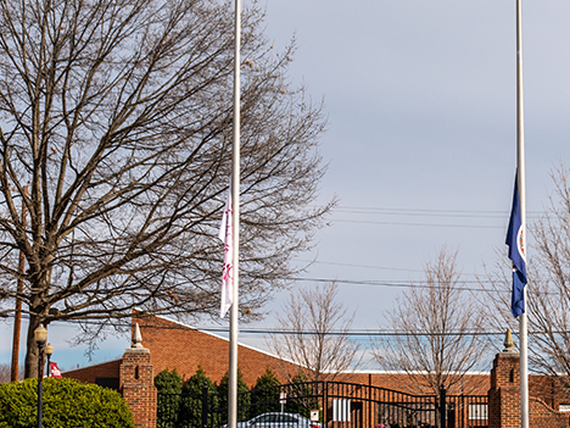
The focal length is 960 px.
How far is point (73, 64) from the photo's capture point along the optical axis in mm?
25459

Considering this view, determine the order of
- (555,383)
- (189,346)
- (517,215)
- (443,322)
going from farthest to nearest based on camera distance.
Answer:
(189,346), (443,322), (555,383), (517,215)

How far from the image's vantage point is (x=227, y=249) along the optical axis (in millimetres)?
16711

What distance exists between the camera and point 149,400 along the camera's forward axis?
79.0 feet

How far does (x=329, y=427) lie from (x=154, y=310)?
58.9ft

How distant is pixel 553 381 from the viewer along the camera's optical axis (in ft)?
106

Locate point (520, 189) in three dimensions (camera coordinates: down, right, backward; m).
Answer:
(-0.44, 4.24, -17.05)

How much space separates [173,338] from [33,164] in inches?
1057

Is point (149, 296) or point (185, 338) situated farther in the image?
point (185, 338)

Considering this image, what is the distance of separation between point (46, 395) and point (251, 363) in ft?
90.6

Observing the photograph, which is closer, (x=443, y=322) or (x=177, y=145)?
(x=177, y=145)

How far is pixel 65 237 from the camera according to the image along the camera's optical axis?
1030 inches

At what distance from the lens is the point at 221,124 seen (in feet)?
83.9

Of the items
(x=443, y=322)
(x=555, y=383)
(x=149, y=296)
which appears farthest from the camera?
(x=443, y=322)

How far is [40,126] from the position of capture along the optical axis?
25.9 m

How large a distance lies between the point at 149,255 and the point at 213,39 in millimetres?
6002

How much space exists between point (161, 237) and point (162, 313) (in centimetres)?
208

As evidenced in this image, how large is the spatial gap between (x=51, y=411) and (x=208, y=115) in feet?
27.8

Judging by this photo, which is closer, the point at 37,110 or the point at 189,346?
the point at 37,110

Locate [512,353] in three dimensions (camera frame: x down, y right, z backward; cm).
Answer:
(354, 578, -2420)

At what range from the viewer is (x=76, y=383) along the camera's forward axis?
2363cm

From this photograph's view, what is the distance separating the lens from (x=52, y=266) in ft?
82.8

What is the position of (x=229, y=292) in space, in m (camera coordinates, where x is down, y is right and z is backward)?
(1.31, -0.93, -16.42)
